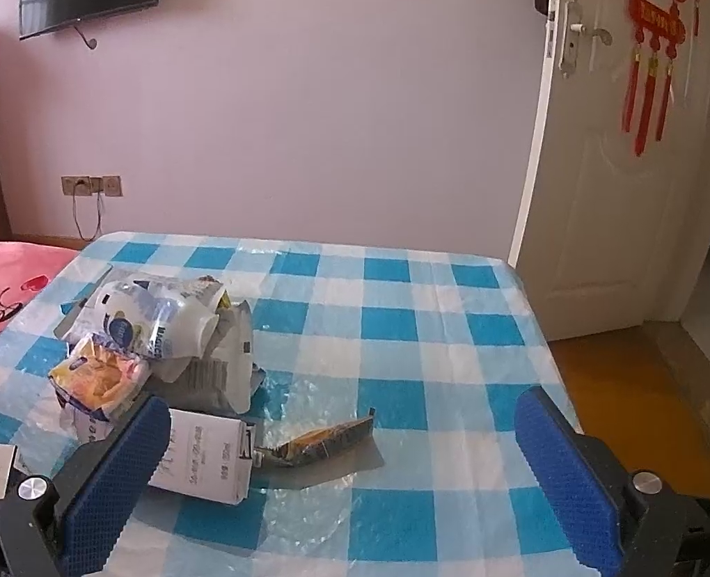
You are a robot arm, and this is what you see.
[request] camera to the open white door seen at (607, 128) distance pls
Use metres. No need to be exact.
[reply] 1.0 m
[request] camera to the surface at (333, 47) distance pls
Use metres. No need to be exact.
[reply] 1.3 m
[request] camera to the small torn yellow wrapper seen at (321, 441) distance pls
Use metres. No need to be exact.
[reply] 0.3 m
[request] camera to the surface at (64, 183) distance pls
Use metres. No need to be exact.
[reply] 1.6 m
[request] camera to the surface at (226, 539) distance pls
Use metres. No need to be exact.
[reply] 0.2 m
[request] camera to the surface at (665, 285) distance pls
Use metres. No need to be exact.
[reply] 1.4 m
[request] How far off is the surface at (370, 205) from whoever took this picture, in metres? No need to be exact.
[reply] 1.6 m
[request] The surface at (572, 269): less than 0.8 m from camera? (Y/N)
[reply] N
